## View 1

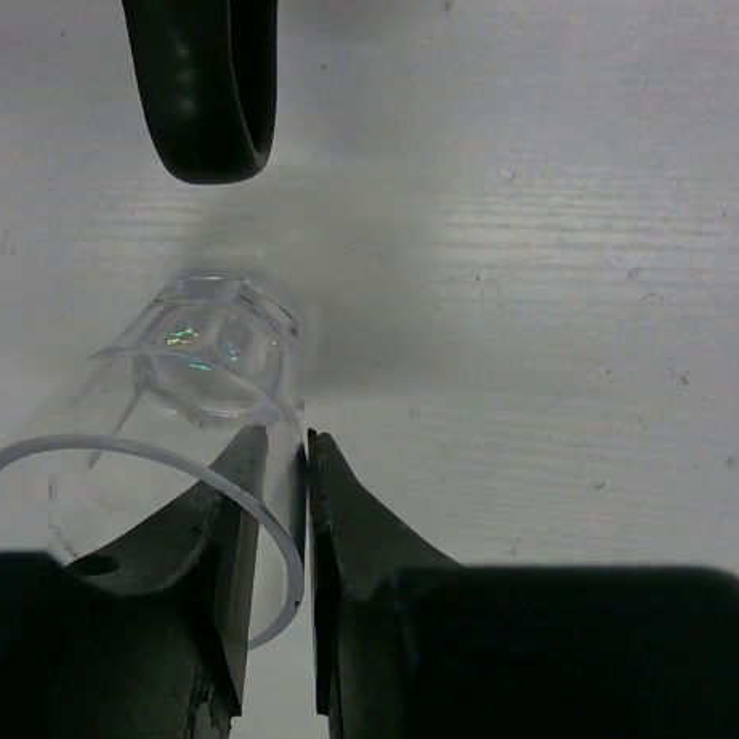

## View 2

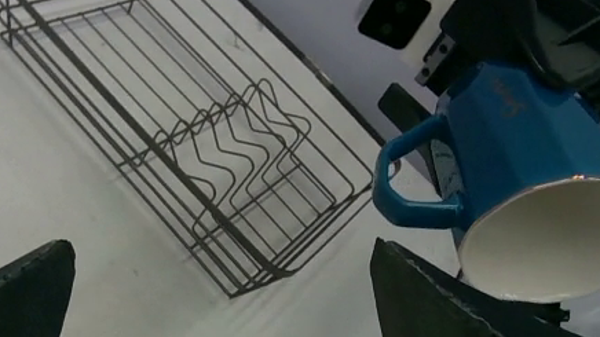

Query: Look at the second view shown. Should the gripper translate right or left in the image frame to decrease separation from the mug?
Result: right
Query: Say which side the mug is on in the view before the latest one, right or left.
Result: left
